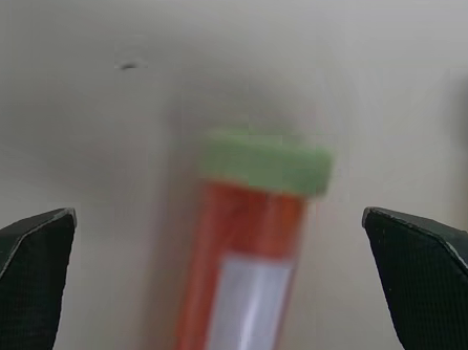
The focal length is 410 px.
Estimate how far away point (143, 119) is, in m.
0.120
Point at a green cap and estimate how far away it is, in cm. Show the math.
Position in the image: (273, 163)
Edges: (205, 151), (329, 172)
Size in the image = sqrt((329 - 205)^2 + (172 - 151)^2) = 126 px
Real size: about 3.4 cm
Depth = focal length * real size / size in the image = 410 * 3.4 / 126 = 11.1 cm
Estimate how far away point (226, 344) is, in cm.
11.0
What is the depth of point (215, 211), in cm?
11.2
